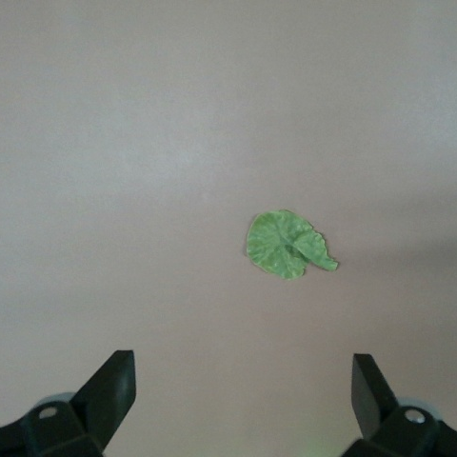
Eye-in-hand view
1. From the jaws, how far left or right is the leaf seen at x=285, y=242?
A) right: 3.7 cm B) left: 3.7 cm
A
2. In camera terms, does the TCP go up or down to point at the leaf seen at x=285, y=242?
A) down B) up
B
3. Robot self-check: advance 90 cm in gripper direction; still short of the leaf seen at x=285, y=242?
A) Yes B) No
B
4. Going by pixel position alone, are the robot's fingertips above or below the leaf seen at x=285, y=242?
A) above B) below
B
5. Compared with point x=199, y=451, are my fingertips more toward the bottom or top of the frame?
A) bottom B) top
B
